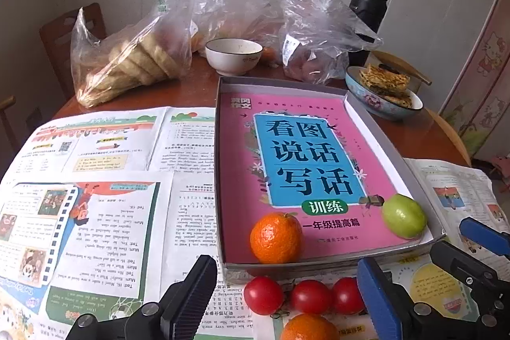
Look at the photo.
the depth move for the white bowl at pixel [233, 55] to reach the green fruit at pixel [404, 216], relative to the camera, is closer
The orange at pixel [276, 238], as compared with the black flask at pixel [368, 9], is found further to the left in the image.
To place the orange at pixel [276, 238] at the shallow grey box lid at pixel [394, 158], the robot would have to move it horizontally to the right in the image.
